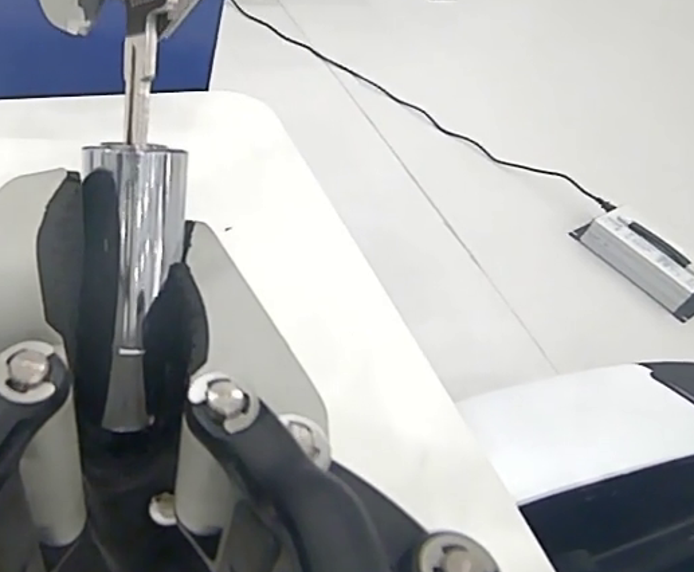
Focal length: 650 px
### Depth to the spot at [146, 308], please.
Depth: 105 mm.

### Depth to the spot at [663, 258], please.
Depth: 1639 mm.

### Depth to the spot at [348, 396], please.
Depth: 448 mm.

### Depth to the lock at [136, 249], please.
Depth: 105 mm.

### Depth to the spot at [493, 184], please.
Depth: 1796 mm.

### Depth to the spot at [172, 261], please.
Depth: 110 mm.

